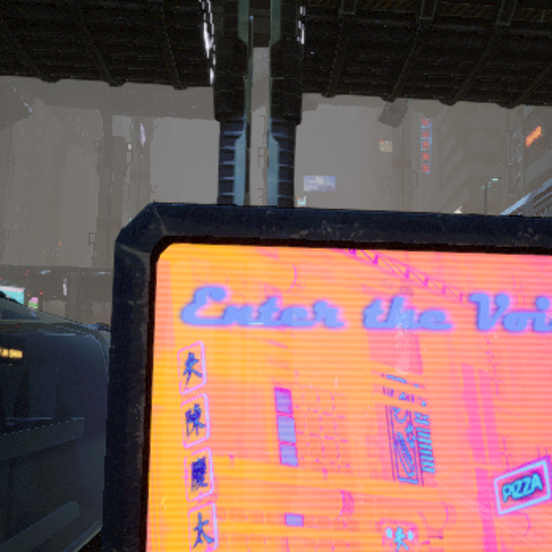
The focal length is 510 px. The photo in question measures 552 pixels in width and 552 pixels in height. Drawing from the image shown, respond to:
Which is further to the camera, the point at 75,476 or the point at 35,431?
the point at 75,476

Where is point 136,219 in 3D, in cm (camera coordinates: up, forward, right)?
(23, 226, -59)

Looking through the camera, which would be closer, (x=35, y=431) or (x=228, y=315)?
(x=35, y=431)

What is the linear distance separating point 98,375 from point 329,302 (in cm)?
3161

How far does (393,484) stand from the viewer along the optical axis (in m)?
19.6

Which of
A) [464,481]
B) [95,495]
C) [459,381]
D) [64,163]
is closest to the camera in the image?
[95,495]

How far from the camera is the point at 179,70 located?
34.5 ft

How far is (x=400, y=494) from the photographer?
17845mm

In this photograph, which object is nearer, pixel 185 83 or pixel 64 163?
pixel 185 83

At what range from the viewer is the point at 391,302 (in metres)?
38.5

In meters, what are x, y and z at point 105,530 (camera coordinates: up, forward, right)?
(-1.04, 1.98, -0.69)

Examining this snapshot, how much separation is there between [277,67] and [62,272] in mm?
34441

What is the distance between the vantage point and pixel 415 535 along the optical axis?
1285 centimetres

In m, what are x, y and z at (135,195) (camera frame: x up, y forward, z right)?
(8.74, 60.83, -16.01)

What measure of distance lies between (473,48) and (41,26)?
25.1 feet

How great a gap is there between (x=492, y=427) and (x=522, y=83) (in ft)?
70.8

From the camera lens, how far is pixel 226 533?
716 cm

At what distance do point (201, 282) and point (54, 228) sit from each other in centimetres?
4906

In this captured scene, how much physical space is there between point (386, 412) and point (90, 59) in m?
46.2

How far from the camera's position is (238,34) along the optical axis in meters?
8.85

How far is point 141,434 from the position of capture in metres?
2.06

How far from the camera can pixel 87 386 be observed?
7.69 metres

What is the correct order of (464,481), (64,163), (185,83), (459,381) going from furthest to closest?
(64,163) → (459,381) → (464,481) → (185,83)
